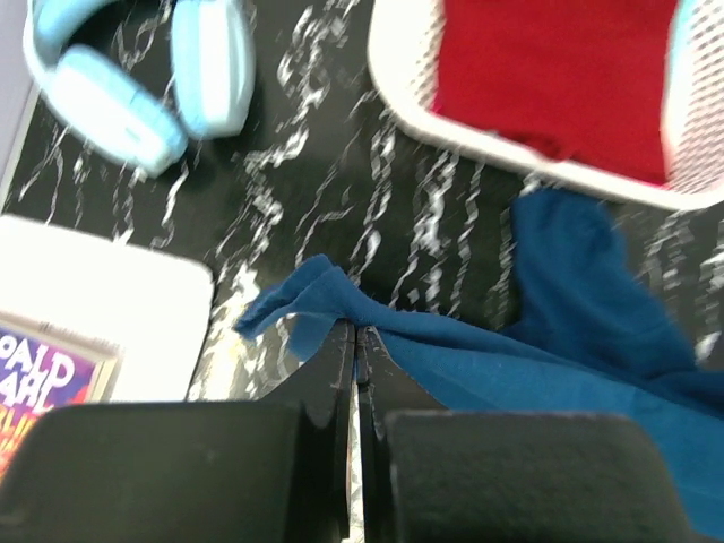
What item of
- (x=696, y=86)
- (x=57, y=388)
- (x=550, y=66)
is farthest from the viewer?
(x=696, y=86)

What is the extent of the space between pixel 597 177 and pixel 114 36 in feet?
1.53

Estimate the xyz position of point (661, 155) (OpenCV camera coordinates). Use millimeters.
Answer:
(281, -113, 411)

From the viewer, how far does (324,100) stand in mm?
437

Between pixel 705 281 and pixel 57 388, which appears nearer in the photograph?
pixel 57 388

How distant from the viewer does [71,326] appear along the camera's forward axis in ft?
1.33

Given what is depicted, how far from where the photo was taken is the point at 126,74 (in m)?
0.42

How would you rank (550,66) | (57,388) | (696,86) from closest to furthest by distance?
(57,388), (550,66), (696,86)

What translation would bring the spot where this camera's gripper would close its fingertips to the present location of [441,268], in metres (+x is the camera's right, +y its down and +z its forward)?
(0.080, -0.026, 0.292)

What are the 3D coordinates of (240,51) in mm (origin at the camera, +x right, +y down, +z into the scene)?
(-101, -183, 358)

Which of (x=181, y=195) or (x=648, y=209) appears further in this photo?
(x=648, y=209)

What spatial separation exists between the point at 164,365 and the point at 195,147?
21.0 cm

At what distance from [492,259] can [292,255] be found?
7.89 inches

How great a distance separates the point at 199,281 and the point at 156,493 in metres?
0.41

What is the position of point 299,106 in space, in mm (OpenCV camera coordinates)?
(-64, -167, 435)

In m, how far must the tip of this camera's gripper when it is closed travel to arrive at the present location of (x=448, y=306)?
0.30

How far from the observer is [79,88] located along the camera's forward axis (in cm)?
33.3

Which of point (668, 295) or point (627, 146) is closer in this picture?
point (627, 146)

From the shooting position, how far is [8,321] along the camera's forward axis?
0.40m

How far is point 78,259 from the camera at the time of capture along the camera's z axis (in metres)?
0.41

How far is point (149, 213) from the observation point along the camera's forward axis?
16.51 inches

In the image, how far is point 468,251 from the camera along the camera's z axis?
44.4 cm

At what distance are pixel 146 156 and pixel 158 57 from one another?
0.14m

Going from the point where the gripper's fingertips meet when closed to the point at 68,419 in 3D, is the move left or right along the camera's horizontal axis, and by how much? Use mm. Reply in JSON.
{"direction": "left", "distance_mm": 21}

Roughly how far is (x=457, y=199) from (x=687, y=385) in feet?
0.89

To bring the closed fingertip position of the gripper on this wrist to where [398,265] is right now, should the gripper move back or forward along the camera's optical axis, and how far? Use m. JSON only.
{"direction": "forward", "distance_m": 0.289}

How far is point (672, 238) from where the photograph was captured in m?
0.46
